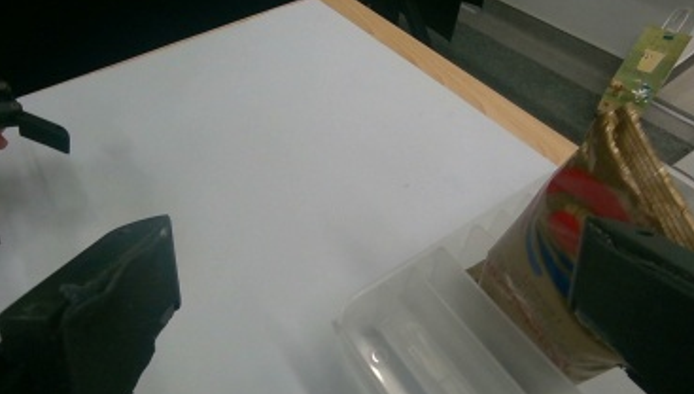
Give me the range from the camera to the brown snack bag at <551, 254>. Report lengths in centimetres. 18 cm
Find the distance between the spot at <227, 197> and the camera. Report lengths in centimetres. 37 cm
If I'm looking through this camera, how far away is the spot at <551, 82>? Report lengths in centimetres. 150 cm
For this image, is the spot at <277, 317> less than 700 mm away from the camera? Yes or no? Yes
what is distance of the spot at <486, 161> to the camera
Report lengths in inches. 16 in
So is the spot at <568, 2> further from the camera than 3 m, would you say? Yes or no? No
